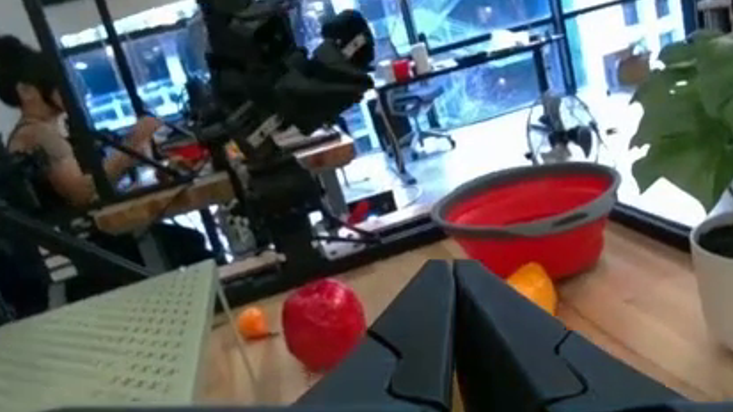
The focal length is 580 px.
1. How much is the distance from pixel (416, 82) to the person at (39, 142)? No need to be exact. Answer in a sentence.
The estimated distance from the person at (39, 142) to pixel (416, 82) is 3.2 m.
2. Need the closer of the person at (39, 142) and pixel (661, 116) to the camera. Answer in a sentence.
Comparing the person at (39, 142) and pixel (661, 116), the smaller distance from the camera belongs to pixel (661, 116).
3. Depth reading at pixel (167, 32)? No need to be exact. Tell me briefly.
The depth at pixel (167, 32) is 4.3 m.
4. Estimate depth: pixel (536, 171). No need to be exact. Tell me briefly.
The depth of pixel (536, 171) is 0.7 m.
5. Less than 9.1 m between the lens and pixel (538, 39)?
Yes
